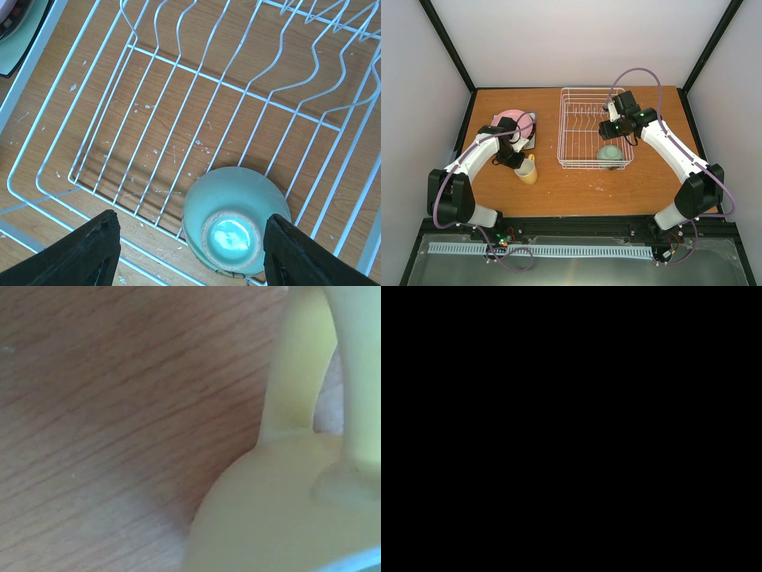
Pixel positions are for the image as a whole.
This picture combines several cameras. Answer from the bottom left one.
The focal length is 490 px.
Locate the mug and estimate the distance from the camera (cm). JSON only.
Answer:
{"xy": [330, 537], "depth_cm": 7.0}

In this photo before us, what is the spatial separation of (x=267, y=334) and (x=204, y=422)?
0.034m

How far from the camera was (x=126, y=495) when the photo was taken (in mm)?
165

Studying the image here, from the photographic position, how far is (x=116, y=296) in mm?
150

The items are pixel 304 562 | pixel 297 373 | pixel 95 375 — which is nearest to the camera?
pixel 304 562

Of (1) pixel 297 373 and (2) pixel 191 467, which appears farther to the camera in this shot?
(2) pixel 191 467

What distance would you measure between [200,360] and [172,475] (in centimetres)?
3.9

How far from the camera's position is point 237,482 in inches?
5.23

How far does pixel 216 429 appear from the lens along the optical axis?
16.3cm

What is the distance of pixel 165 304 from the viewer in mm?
152

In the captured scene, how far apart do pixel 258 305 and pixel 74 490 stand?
84 millimetres

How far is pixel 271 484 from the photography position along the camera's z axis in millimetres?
107

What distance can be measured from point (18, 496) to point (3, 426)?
24 mm

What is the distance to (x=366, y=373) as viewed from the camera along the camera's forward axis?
7.3cm

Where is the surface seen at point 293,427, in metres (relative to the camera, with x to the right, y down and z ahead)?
(0.030, 0.000, 0.145)

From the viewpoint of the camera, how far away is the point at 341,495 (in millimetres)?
79

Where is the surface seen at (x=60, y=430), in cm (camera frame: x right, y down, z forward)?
(-4.2, 0.1, 15.7)

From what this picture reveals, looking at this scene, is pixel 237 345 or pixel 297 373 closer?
pixel 297 373
